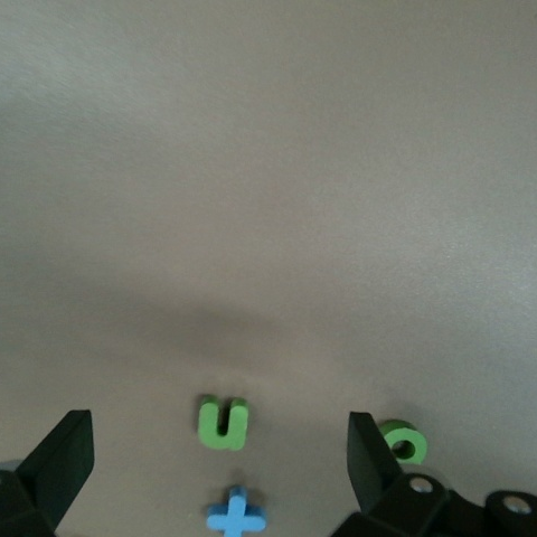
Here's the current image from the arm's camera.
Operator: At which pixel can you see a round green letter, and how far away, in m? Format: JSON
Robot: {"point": [403, 443], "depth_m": 0.219}
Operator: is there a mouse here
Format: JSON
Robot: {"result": false}
